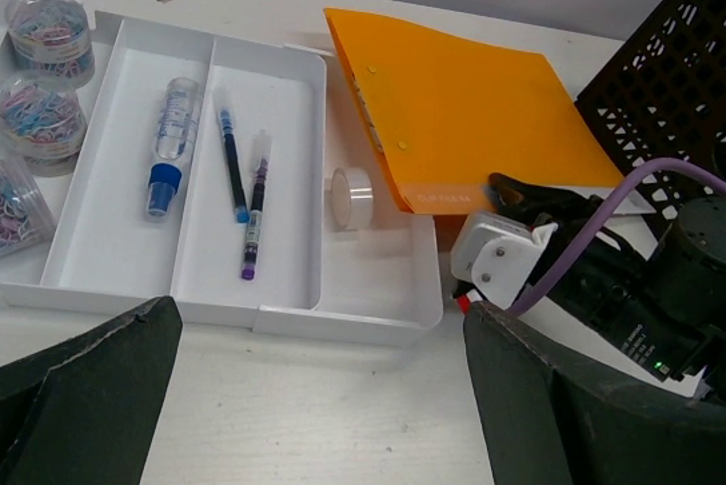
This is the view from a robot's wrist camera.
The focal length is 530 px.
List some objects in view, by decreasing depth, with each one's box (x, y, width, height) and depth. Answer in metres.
1. blue pen: [242, 131, 29, 150], 0.467 m
2. blue pen: [214, 88, 36, 135], 0.461 m
3. blue glue bottle: [147, 77, 55, 145], 0.418 m
4. clear tape roll: [331, 168, 43, 62], 0.413 m

